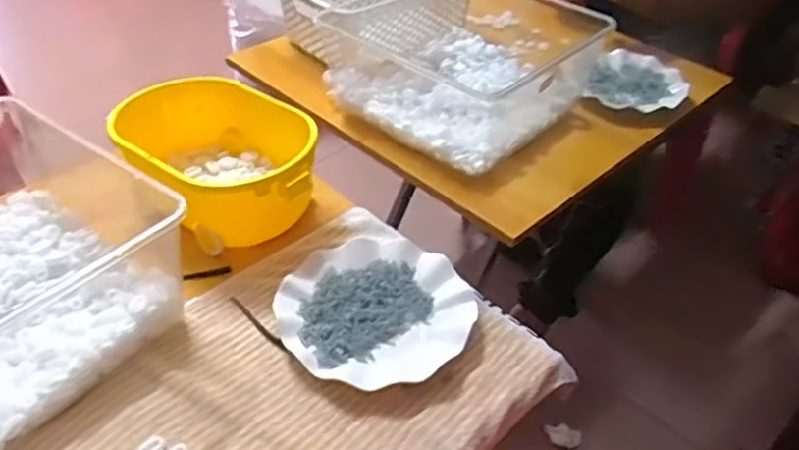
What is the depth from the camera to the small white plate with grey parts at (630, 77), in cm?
103.1
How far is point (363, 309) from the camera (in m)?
0.61
